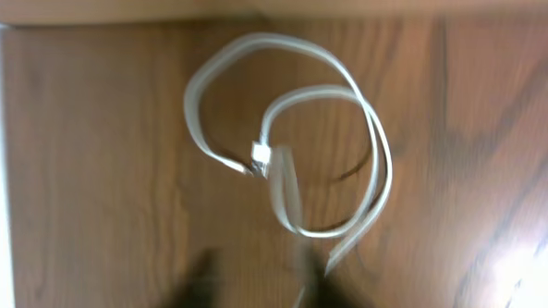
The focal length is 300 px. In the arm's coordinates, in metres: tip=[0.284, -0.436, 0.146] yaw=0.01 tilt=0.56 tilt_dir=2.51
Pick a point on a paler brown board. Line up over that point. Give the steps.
Paler brown board: at (126, 203)
Going straight down, the gripper lands at: (339, 192)
Offset right in the picture: about -0.235 m
Offset up in the picture: about -0.035 m
Picture right, in the arm's axes = (cos(yaw), sin(yaw)) = (cos(0.01), sin(0.01)) = (1.000, 0.010)
Picture up, in the arm's axes = (-sin(yaw), cos(yaw)) = (-0.010, 1.000)
Move = offset right * picture right + offset up * picture up = -0.235 * (1.000, 0.010) + (-0.035) * (-0.010, 1.000) = (-0.235, -0.037) m
Goal = tip + move = (0.284, -0.436) + (-0.235, -0.037) = (0.049, -0.473) m
Length of the move = sqrt((-0.235)^2 + (-0.037)^2) = 0.238 m
Lined up already (within 0.02 m)? 0.238 >= 0.02, so no
